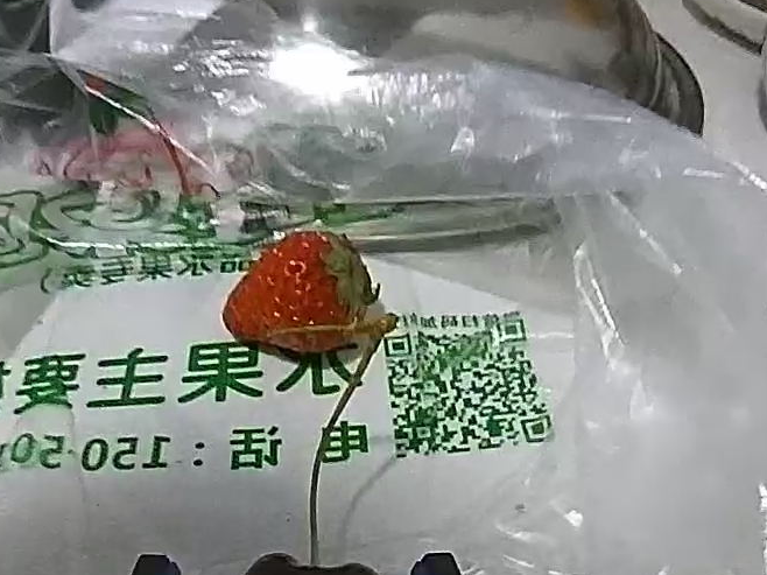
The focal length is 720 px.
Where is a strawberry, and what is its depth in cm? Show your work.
Location: (307, 292)
Opposite edges: (225, 320), (367, 273)
Size in the image = sqrt((367 - 225)^2 + (320 - 273)^2) = 150 px
Physical size ≈ 4.1 cm
Distance from the camera = focal length * physical size / size in the image = 720 * 4.1 / 150 = 19.7 cm
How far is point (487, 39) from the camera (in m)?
0.24
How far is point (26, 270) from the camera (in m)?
0.23
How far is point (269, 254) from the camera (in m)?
0.19
